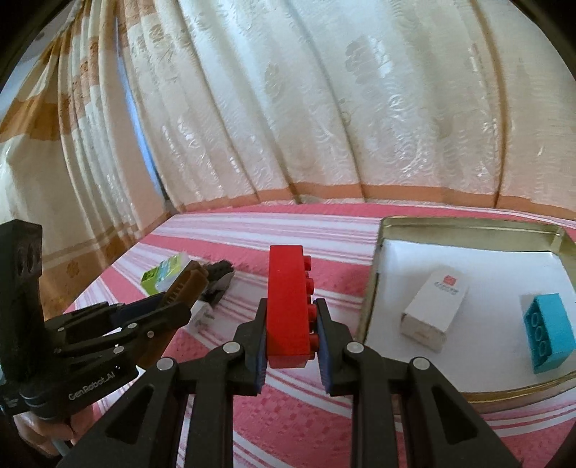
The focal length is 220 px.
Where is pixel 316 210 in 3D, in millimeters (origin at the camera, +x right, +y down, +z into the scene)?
(51, -74, 427)

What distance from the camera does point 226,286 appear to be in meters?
0.288

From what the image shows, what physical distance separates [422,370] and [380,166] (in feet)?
1.199

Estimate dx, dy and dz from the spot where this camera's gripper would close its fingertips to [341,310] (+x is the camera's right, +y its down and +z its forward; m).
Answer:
(0.051, 0.027, 0.086)

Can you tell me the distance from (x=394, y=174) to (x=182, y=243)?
46.9 cm

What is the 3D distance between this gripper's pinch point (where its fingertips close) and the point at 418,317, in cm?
10.0

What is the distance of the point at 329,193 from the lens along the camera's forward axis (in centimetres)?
43.0

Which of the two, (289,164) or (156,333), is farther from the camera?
(289,164)

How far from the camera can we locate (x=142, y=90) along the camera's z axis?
419 millimetres

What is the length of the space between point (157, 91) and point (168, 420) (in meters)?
0.691

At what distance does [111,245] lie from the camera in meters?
0.957

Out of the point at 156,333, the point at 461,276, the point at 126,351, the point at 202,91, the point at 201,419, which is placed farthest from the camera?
the point at 202,91

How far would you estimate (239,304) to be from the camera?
0.260 meters

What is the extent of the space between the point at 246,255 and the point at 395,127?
32.4cm

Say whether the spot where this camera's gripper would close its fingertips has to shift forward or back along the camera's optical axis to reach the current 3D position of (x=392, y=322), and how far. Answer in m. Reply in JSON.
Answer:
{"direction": "forward", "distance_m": 0.048}

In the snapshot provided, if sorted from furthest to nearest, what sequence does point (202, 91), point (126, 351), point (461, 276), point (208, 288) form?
point (202, 91) > point (208, 288) > point (461, 276) > point (126, 351)

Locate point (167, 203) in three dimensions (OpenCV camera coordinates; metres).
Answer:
(-0.451, -0.162, 0.711)

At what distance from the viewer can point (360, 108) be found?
303mm

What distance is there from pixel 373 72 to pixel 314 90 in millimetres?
106

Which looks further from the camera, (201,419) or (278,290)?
(278,290)

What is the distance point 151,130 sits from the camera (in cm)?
52.3

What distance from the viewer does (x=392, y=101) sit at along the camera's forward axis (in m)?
0.263

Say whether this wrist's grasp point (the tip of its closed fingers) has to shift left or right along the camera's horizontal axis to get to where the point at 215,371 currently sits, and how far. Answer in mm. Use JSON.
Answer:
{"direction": "left", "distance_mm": 27}

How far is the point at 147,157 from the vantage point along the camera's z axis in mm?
605

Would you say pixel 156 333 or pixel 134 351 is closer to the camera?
pixel 134 351

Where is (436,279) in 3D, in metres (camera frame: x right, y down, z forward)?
(0.133, 0.029, 0.168)

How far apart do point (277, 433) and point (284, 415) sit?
0.017 meters
